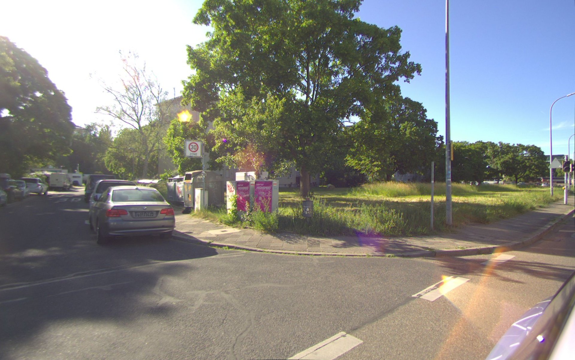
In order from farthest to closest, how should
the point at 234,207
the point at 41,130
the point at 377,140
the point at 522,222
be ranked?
the point at 41,130, the point at 377,140, the point at 522,222, the point at 234,207

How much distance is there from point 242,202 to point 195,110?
760cm

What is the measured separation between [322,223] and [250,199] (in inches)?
97.9

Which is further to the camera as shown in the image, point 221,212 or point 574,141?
point 574,141

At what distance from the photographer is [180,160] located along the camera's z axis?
17416 mm

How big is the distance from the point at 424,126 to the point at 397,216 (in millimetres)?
42448

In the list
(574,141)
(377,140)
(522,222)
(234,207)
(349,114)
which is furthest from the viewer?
(574,141)

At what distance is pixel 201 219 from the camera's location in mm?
10866

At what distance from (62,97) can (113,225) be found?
37.6 m

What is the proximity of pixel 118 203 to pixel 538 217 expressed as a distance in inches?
617

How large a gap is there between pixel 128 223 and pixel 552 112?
3359 cm

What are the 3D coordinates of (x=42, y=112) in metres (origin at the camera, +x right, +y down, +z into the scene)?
(-25.31, -6.41, 31.25)

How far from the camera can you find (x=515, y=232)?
28.8ft

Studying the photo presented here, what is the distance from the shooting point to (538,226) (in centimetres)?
1014

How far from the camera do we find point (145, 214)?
7.13 meters

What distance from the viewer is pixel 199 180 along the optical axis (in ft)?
45.5

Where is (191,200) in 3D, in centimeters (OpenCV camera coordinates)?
(-434, 107, 1397)

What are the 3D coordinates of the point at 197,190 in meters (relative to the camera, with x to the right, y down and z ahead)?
(-3.71, 0.59, 12.79)

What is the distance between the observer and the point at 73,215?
12.7 metres

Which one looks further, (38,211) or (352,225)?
(38,211)

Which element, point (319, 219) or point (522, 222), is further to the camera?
point (522, 222)

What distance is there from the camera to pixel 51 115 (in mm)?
31989

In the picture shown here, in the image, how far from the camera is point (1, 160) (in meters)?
26.6
